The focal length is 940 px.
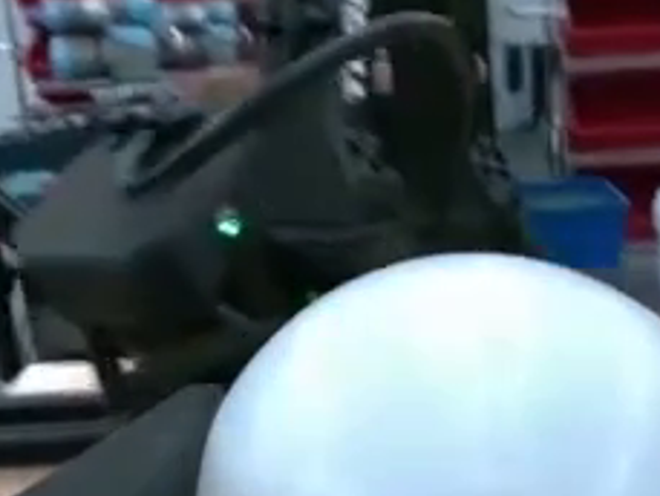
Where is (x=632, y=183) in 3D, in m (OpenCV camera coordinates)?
(0.962, -0.206, 2.909)

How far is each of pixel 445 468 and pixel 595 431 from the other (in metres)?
0.014

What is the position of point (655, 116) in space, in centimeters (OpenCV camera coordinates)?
(105.1, -42.2, 295.1)

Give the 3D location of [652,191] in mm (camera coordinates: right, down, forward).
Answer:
(1020, -177, 2887)

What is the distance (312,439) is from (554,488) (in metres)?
0.022

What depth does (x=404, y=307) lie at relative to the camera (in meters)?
0.095

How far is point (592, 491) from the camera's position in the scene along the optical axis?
8.1 cm

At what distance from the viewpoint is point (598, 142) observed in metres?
2.905

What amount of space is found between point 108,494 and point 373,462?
2.3 centimetres

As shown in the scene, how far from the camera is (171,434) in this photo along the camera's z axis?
90 millimetres

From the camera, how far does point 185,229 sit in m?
0.295

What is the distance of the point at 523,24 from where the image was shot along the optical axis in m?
3.375

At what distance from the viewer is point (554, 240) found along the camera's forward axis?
2440 mm

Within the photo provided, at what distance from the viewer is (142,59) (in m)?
2.523

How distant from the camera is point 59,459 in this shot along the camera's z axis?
57.0 cm
